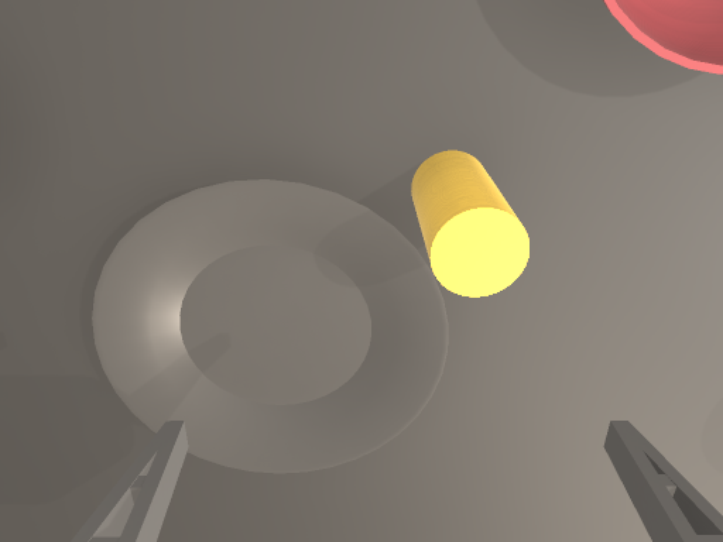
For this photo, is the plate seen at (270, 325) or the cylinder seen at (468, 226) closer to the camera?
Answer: The cylinder.
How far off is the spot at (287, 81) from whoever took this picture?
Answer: 0.255 m.
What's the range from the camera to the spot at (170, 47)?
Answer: 0.247 m.
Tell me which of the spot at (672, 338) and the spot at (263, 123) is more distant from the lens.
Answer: The spot at (672, 338).
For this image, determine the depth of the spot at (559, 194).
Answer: 0.283 m.
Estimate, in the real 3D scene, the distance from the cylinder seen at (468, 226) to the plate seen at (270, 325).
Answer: 0.141 m.
